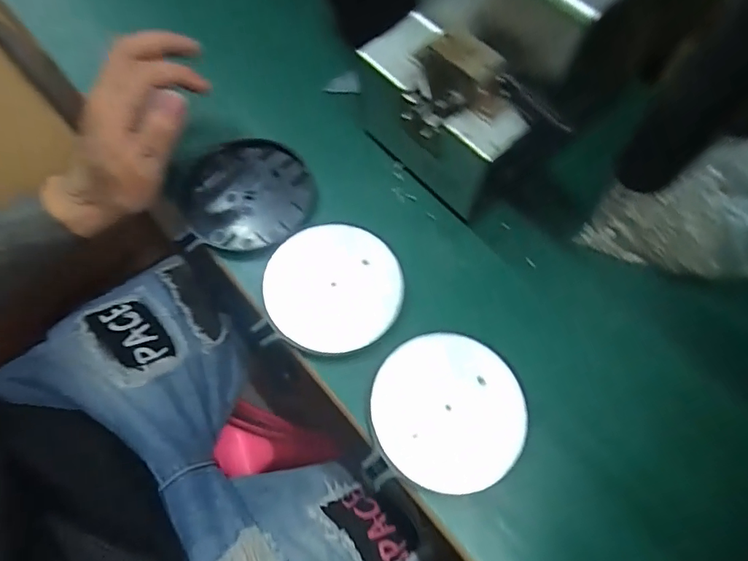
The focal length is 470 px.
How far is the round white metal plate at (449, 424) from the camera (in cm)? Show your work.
Endpoints: (449, 332), (449, 494)
True size ≈ 10.3 cm
Size in the image = 494 - 332 = 162 px
Distance = focal length × true size / size in the image = 470 × 10.3 / 162 = 29.9 cm
